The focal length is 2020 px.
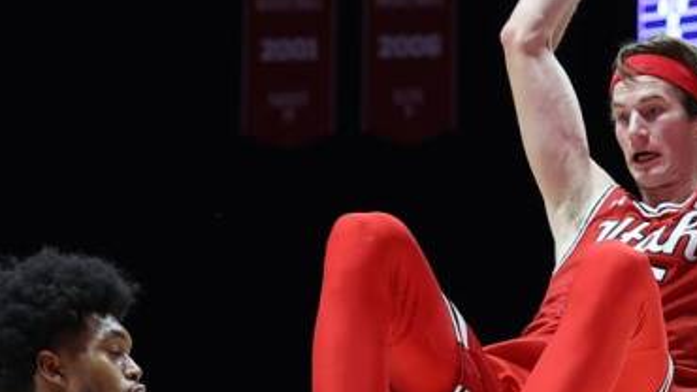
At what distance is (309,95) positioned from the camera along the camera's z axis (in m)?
16.3

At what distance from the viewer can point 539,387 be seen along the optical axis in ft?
14.2

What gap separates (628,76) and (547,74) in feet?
0.86

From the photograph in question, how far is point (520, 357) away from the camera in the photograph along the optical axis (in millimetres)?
5059

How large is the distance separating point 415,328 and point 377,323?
0.19 m

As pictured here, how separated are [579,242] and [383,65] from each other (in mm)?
11063

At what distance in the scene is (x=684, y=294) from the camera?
5220mm

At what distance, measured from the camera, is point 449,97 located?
53.1 ft

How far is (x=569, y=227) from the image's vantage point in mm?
5528

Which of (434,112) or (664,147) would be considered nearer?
(664,147)

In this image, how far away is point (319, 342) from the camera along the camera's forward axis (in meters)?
4.50

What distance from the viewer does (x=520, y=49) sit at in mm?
5646

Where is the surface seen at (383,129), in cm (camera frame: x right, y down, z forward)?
(28, -54, 1633)

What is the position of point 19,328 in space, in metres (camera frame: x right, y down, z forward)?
(-0.77, 0.31, 4.85)

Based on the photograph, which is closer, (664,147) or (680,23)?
(664,147)

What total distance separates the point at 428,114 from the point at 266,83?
1341mm

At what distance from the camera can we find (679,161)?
17.9 ft

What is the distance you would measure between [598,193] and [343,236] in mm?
1222

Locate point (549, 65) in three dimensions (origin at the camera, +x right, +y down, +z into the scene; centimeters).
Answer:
(56, -37, 565)

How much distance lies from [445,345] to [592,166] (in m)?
1.09
